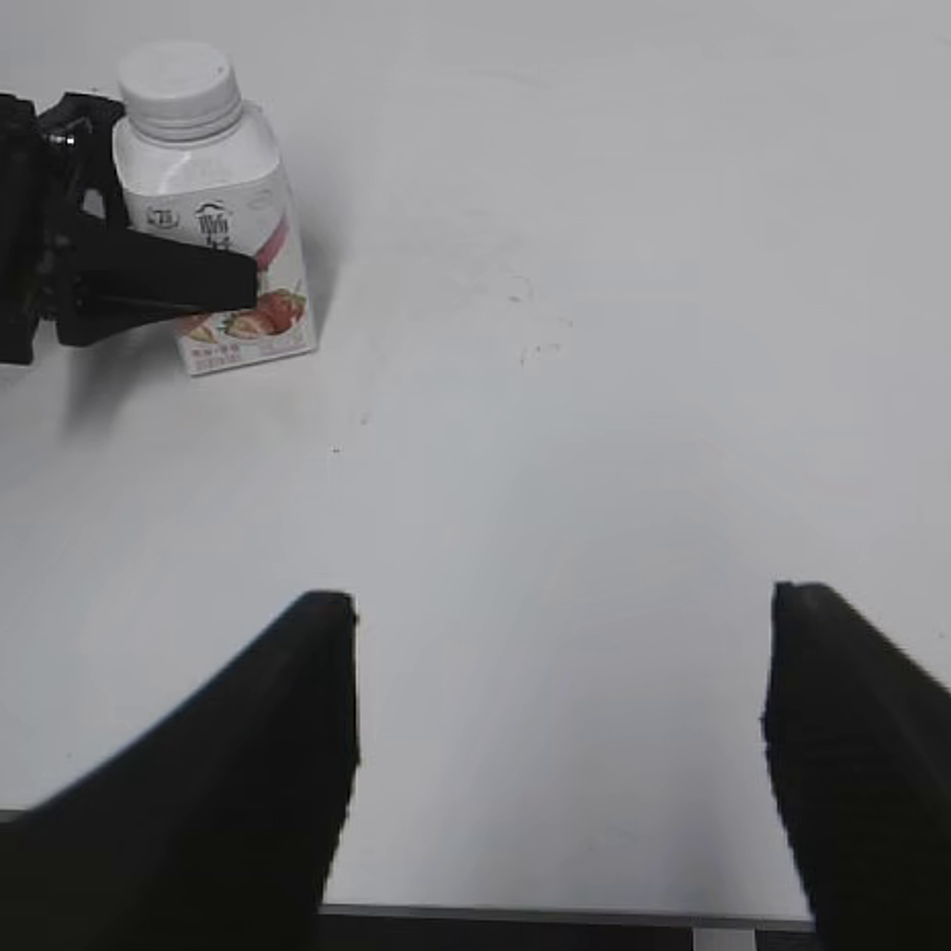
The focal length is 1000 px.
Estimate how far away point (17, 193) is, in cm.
32.9
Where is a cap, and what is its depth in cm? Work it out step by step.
Position in the image: (178, 91)
Opposite edges: (126, 105), (235, 74)
Size in the image = sqrt((235 - 126)^2 + (105 - 74)^2) = 113 px
Real size: about 3.7 cm
Distance = focal length * real size / size in the image = 1000 * 3.7 / 113 = 32.7 cm
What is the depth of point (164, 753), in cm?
8.3
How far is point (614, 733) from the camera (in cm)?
35.0
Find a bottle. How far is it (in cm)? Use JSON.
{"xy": [197, 154], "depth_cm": 34.6}
